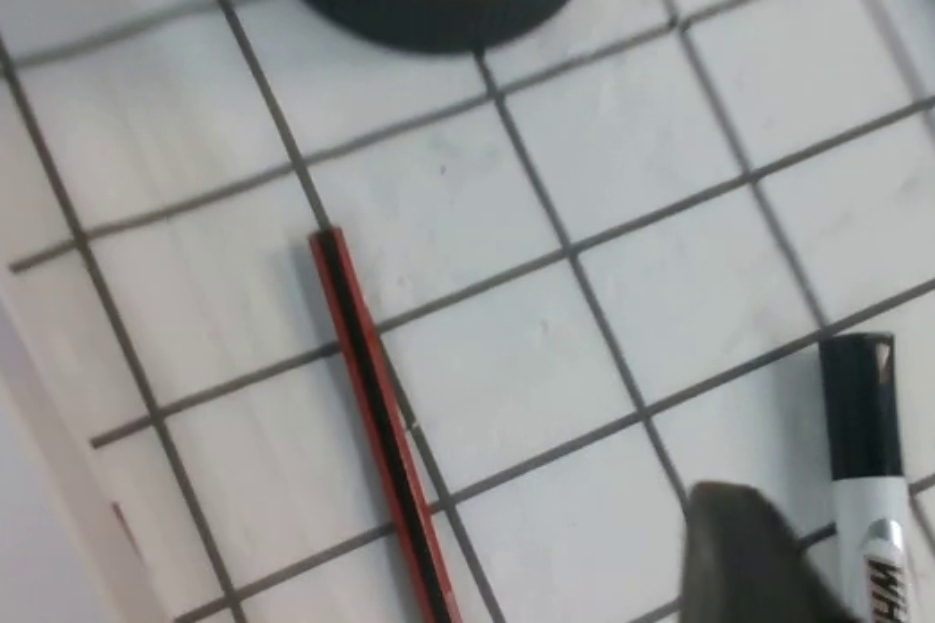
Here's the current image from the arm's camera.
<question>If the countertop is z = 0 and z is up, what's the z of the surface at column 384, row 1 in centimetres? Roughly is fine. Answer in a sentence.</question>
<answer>It's 2 cm up.</answer>
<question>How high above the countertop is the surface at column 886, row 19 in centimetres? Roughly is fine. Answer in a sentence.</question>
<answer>Its height is 0 cm.</answer>
